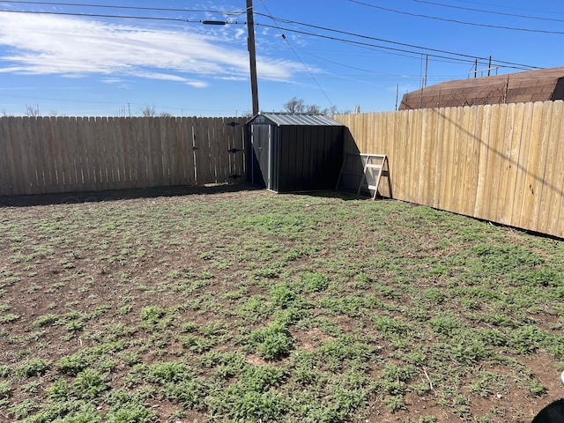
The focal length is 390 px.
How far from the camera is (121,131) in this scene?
955 cm

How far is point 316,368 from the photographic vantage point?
2596 millimetres

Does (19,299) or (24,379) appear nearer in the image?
(24,379)

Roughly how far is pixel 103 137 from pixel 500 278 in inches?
350

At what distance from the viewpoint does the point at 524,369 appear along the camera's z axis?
2.60m

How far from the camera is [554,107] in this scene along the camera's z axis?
196 inches

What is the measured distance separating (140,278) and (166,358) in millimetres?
1565

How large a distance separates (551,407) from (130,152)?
967 centimetres

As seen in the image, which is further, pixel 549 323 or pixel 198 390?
pixel 549 323

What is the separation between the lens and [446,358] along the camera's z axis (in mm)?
2715

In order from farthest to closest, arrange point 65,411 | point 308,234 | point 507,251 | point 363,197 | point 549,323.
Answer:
point 363,197, point 308,234, point 507,251, point 549,323, point 65,411

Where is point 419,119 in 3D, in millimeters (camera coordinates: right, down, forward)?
(2558, -1708, 7168)

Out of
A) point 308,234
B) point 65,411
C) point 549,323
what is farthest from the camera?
point 308,234

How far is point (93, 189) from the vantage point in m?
9.42

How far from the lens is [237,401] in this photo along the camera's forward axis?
7.43ft

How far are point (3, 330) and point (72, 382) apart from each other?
111 cm

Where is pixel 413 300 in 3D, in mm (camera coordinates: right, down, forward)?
(1218, 827, 3572)

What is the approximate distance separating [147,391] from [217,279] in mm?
1734

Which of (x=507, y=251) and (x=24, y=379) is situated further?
(x=507, y=251)

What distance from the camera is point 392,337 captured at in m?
2.96

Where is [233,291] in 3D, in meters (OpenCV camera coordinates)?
(-0.48, 0.78, 3.76)

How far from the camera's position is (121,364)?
2615 mm

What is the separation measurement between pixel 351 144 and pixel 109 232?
18.9ft
